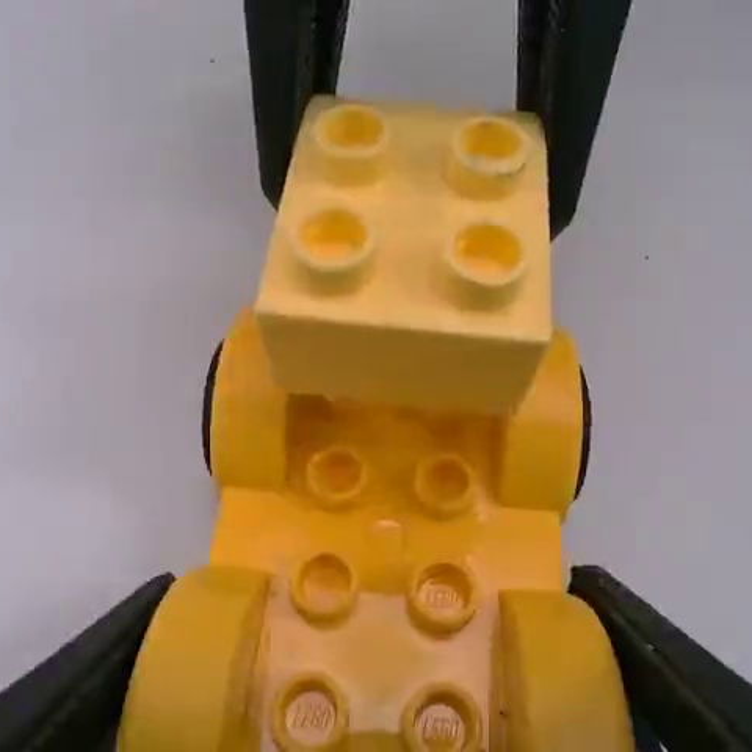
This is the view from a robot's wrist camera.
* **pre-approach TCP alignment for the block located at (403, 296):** right by 0.1 inches, then up by 2.0 inches
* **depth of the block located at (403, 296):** 2.6 inches
